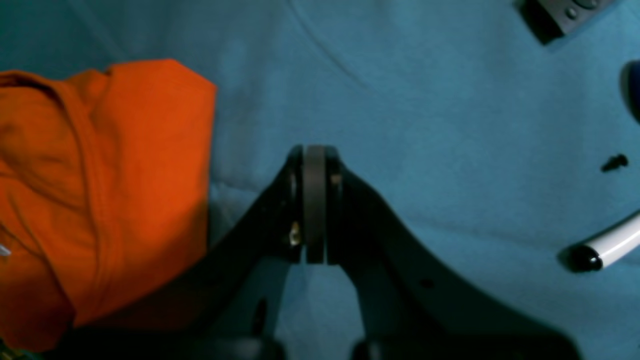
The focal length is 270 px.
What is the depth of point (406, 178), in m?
0.19
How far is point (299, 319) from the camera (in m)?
0.18
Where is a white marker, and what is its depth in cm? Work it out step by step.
Position in the image: (607, 245)
Opposite edges: (604, 233), (618, 258)
Span in the image = √((618 − 604)² + (258 − 233)²) = 29 px
True span ≈ 1.7 cm
Distance = focal length × true span / span in the image = 270 × 1.7 / 29 = 15.8 cm
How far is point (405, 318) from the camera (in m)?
0.06
